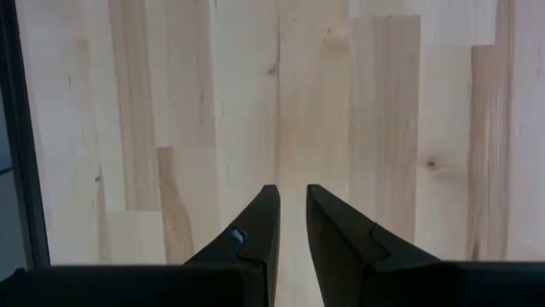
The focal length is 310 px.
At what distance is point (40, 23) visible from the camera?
0.705 feet

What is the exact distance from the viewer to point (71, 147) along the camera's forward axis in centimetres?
22.8

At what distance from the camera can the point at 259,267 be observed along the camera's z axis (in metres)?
0.06

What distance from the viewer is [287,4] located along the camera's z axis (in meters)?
0.20

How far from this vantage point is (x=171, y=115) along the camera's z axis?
0.710ft

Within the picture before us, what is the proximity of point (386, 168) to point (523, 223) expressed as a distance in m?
0.10

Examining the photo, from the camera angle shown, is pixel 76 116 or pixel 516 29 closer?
pixel 516 29

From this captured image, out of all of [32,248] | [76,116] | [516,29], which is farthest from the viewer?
[32,248]

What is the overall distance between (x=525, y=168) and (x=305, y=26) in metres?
0.17

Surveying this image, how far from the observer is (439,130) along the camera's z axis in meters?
0.20

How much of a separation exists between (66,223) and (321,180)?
0.646 ft

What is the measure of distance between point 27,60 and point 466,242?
332 mm

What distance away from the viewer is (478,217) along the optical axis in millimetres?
206

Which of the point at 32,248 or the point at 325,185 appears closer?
the point at 325,185

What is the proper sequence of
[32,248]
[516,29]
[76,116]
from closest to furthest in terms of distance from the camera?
[516,29] → [76,116] → [32,248]

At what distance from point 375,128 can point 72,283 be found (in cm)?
19.4

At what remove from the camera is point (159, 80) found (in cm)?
21.3

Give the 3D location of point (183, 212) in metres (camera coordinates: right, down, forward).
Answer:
(-0.065, 0.042, 0.227)

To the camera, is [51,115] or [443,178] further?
[51,115]

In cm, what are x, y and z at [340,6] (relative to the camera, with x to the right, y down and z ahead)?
(4.3, -9.2, 19.4)

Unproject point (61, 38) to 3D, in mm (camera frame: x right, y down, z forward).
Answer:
(-148, -81, 215)

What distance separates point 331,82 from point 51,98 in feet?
0.66

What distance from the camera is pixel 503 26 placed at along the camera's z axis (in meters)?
0.19
